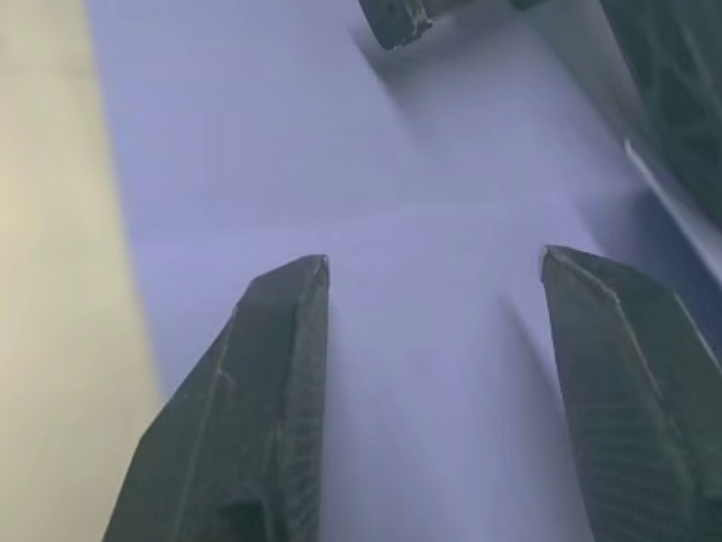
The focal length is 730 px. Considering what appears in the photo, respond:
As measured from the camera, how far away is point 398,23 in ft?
0.411

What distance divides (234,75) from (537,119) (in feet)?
0.187

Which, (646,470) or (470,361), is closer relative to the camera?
(646,470)

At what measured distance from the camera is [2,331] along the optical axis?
97 millimetres

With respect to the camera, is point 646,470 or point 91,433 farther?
point 91,433

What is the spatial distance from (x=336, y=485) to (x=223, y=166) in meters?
0.050

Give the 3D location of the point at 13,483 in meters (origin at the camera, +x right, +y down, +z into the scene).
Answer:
(-0.042, 0.026, 0.091)

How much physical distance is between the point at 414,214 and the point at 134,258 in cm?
4.3

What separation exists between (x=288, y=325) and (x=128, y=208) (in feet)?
0.146

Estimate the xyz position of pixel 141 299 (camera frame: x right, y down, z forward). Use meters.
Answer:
(-0.031, 0.004, 0.104)

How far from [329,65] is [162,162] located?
0.038 m

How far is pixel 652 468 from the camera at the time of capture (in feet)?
0.214

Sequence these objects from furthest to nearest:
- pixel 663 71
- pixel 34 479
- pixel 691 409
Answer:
1. pixel 663 71
2. pixel 34 479
3. pixel 691 409

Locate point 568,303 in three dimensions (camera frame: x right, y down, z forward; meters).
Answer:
(0.025, 0.004, 0.089)

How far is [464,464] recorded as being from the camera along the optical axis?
100mm

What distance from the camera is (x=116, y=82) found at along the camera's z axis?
0.382 feet

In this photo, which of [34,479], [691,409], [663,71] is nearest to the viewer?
[691,409]

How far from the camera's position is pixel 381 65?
5.36 inches

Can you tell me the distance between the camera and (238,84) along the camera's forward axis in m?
0.124

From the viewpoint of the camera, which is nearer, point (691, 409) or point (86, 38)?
point (691, 409)

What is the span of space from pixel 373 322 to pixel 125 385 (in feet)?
0.114

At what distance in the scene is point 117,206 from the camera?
0.354 feet

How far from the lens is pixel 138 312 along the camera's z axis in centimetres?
10.3
